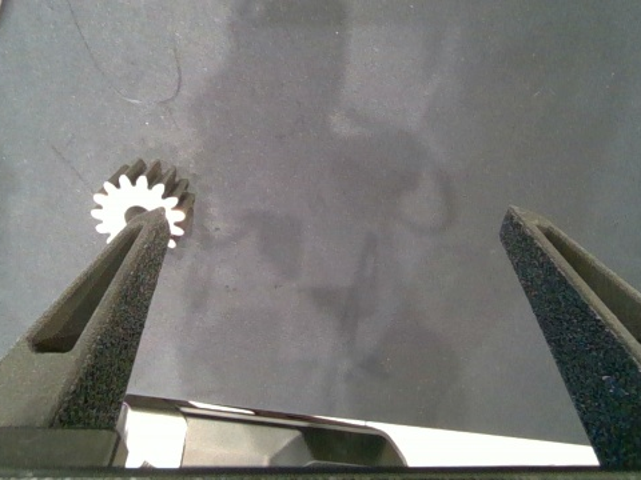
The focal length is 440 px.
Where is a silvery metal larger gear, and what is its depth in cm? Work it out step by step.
Location: (139, 191)
Opposite edges: (93, 198), (191, 206)
Size in the image = sqrt((191 - 93)^2 + (206 - 198)^2) = 98 px
Actual size: about 5.2 cm
Distance = focal length * actual size / size in the image = 440 * 5.2 / 98 = 23.3 cm
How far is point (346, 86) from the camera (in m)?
0.238
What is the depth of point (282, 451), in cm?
42.6
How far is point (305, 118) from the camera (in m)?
0.245
